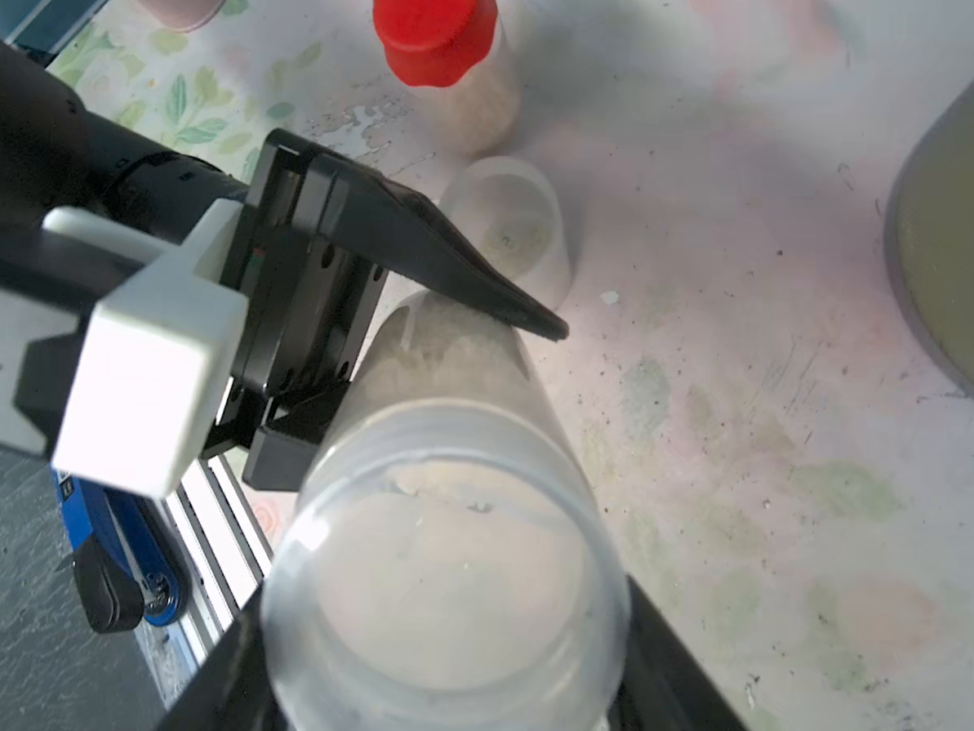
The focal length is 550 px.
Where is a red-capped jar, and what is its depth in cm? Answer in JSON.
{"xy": [436, 11], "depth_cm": 30.9}
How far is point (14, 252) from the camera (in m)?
0.098
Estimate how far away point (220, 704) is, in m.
0.067
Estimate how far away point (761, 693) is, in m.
0.313
